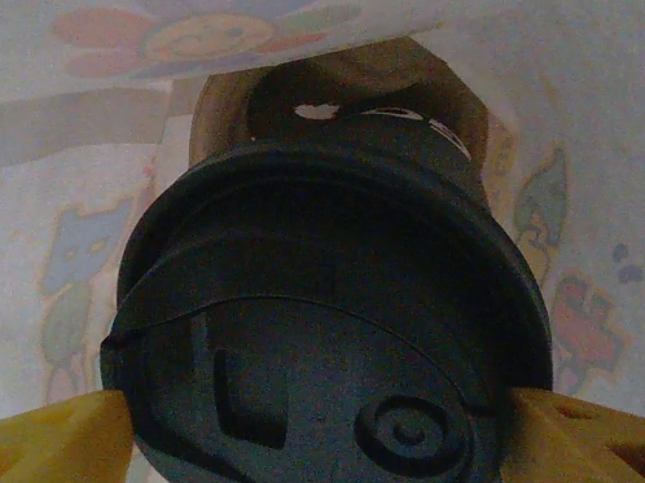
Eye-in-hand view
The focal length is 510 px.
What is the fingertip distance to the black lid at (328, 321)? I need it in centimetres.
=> Around 2.3 cm to the black lid at (328, 321).
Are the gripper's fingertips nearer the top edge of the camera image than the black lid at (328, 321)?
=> No.
